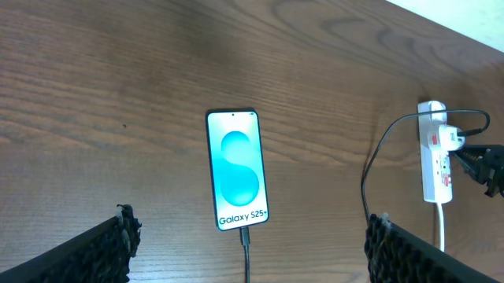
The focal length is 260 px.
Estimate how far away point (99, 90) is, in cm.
29.7
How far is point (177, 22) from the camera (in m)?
0.343
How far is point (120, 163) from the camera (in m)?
0.298
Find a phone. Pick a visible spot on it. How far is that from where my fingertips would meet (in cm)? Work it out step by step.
Where the fingertips would meet: pixel (251, 232), depth ≈ 9.5 cm
Phone: pixel (233, 136), depth ≈ 34.7 cm
Ahead = object depth − fingertip depth = 34.7 − 9.5 = 25.2 cm
Right of the fingertips ≈ -2.7 cm
Down from the fingertips ≈ -4.1 cm
Distance = √(ahead² + right² + down²) = √(25.2² + (-2.7)² + (-4.1)²) = 25.7 cm
